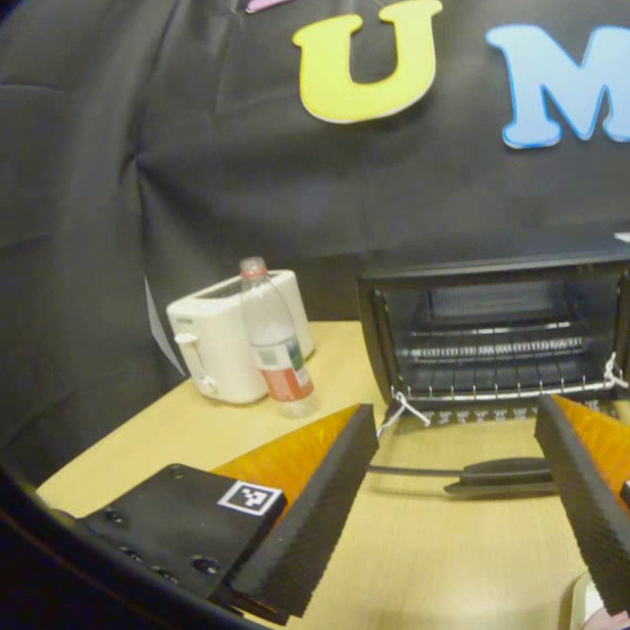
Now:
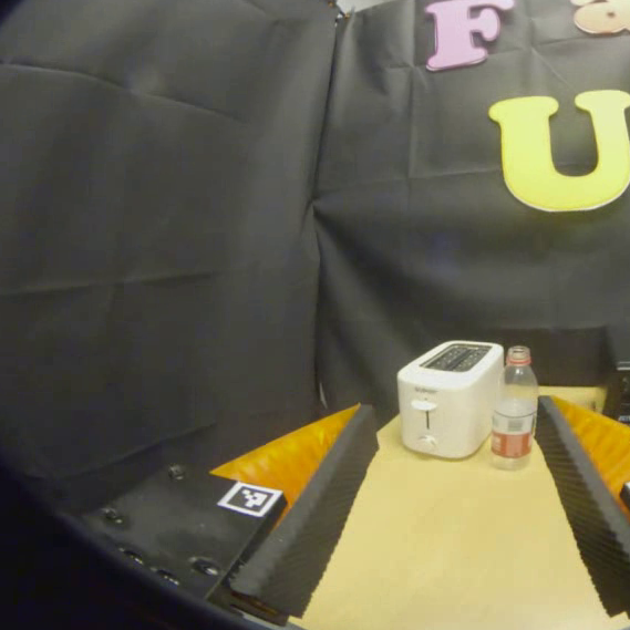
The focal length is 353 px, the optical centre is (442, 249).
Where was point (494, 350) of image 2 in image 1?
[279, 279]
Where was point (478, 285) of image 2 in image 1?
[282, 215]
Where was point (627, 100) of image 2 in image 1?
[436, 6]
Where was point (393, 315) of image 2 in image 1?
[213, 259]
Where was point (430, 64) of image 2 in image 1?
[249, 7]
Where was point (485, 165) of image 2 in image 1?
[285, 89]
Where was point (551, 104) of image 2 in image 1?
[355, 21]
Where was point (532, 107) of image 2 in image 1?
[335, 27]
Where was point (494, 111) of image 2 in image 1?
[297, 36]
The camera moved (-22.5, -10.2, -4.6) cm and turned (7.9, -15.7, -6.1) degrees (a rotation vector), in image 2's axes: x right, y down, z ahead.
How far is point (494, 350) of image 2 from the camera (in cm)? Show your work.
Match in image 1: (279, 279)
Lens distortion: too large to triangulate
Depth ≈ 64.6 cm
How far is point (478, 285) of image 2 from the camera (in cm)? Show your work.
Match in image 1: (282, 215)
Lens distortion: too large to triangulate
Depth ≈ 83.9 cm
